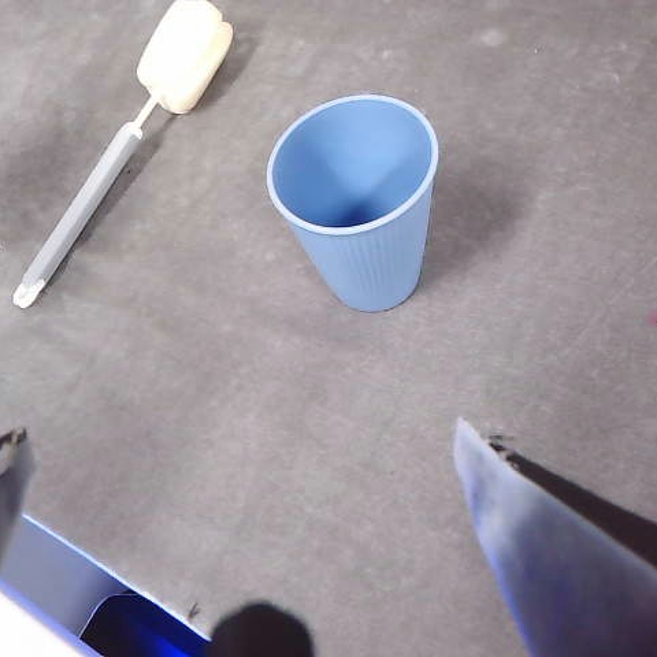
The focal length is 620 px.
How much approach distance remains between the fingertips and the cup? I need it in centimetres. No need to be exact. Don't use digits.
Twenty-four centimetres
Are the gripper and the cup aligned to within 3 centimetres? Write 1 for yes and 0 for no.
0
